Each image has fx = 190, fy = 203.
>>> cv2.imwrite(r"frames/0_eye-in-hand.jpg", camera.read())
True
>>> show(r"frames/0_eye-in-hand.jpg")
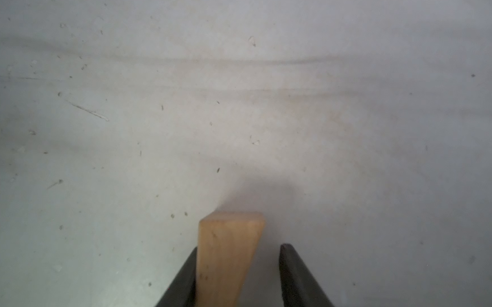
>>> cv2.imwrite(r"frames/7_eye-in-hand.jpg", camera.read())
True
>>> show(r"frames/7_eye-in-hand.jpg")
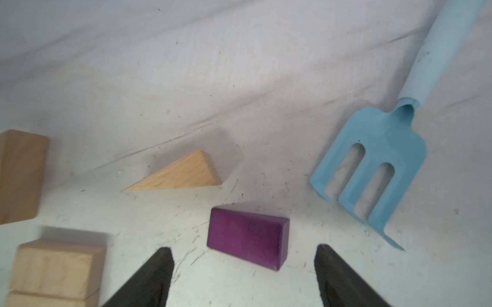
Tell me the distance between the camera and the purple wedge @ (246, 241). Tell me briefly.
It's about 14.1cm away.

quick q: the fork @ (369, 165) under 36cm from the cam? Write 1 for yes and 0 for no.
1

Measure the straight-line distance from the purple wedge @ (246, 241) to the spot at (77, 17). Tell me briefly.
~25.6cm

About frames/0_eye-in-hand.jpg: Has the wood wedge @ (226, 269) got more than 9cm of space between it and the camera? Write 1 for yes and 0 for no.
0

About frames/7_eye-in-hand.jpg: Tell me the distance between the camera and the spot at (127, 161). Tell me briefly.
16.3cm.

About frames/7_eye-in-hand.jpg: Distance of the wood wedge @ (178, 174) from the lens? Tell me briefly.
About 14.7cm from the camera.

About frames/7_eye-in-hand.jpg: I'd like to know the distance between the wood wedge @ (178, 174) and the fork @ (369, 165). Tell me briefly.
The distance is about 15.2cm.

